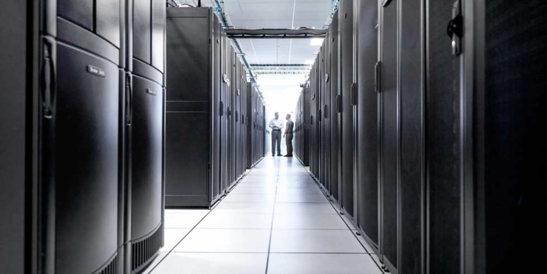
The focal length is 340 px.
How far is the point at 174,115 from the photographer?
109 inches

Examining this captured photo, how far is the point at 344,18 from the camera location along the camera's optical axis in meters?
2.42

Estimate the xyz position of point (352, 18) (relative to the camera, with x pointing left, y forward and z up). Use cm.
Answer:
(-51, 218, 77)

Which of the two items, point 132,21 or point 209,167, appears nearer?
point 132,21

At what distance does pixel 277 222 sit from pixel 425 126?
4.91 feet

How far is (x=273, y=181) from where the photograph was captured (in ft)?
15.1

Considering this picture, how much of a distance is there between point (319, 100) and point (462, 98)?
10.8 feet

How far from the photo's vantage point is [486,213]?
0.67 meters

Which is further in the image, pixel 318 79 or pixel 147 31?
pixel 318 79

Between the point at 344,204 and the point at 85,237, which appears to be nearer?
the point at 85,237

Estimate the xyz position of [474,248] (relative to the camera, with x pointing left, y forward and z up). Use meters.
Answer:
(-0.41, 0.69, -0.23)

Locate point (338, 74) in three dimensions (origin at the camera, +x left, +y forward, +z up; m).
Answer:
(-0.51, 2.67, 0.49)

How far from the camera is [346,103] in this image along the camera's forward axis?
2.38 m

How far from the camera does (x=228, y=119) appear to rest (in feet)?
12.5

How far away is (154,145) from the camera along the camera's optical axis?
1.61m

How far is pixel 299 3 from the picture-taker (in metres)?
6.45

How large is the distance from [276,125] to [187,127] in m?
7.98

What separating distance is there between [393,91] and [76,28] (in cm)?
110

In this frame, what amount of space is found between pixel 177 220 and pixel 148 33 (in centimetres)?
136

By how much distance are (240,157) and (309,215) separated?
8.30 ft

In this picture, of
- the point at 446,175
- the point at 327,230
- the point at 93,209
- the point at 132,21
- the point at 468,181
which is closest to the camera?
the point at 468,181

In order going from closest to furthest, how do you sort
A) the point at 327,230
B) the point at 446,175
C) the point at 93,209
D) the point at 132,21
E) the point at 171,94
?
the point at 446,175, the point at 93,209, the point at 132,21, the point at 327,230, the point at 171,94

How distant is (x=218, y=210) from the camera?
2.73 meters
